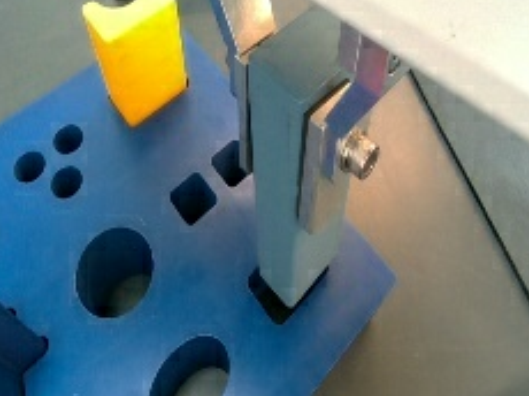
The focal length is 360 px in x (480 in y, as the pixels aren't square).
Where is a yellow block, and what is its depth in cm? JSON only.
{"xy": [136, 44], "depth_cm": 21.2}
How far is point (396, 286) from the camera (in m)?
0.268
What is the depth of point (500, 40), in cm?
6.5
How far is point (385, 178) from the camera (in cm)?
30.2
